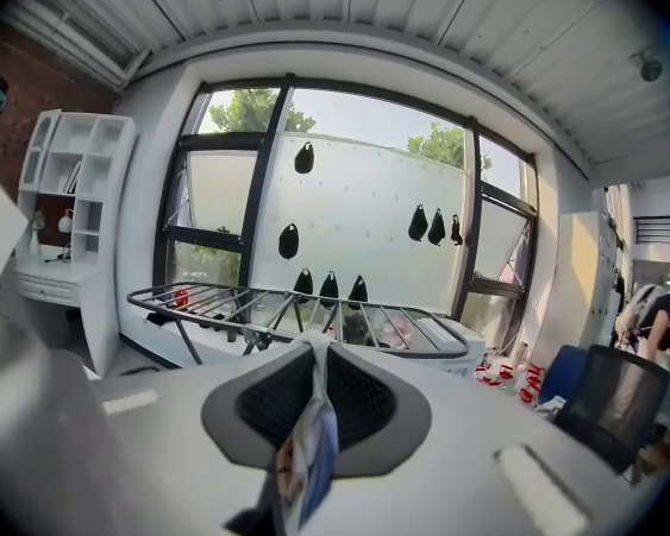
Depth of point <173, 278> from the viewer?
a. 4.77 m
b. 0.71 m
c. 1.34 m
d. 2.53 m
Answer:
c
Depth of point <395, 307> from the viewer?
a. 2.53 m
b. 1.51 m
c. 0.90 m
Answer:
c
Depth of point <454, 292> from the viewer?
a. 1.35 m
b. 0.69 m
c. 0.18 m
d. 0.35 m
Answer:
a
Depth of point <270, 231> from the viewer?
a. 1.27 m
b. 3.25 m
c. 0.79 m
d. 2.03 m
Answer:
a
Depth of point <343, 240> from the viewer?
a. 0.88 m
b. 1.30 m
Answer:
b
